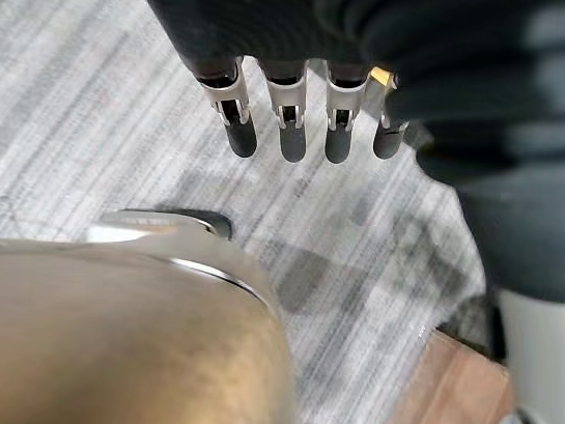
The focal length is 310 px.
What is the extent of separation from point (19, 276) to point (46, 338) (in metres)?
0.035

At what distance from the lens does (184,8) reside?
0.074m

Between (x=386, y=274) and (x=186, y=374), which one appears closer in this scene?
(x=186, y=374)

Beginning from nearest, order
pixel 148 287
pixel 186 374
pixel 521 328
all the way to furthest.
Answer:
pixel 521 328 → pixel 186 374 → pixel 148 287

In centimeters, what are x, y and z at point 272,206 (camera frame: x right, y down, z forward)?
(-1.6, -0.9, 54.1)

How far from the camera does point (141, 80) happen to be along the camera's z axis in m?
0.530

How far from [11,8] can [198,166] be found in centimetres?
37.3

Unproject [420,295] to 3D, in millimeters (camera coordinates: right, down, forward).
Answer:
(257, 156, 559)

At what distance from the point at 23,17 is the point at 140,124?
241 millimetres

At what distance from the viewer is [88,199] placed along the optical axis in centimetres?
52.1

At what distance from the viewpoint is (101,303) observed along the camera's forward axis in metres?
0.096

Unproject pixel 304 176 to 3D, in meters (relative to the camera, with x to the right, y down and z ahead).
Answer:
(0.040, -0.063, 0.547)

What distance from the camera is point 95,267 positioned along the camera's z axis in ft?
0.378

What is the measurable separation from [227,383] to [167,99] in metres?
0.528

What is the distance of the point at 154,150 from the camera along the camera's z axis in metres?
0.531

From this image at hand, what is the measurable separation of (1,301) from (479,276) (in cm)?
67.1

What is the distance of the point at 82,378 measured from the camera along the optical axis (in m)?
0.072

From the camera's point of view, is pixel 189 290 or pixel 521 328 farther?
pixel 189 290

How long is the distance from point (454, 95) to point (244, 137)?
12.3cm

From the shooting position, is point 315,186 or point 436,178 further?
point 315,186

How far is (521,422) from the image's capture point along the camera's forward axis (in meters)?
0.068

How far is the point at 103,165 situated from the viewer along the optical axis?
20.63 inches

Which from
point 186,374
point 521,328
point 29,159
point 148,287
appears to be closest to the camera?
point 521,328
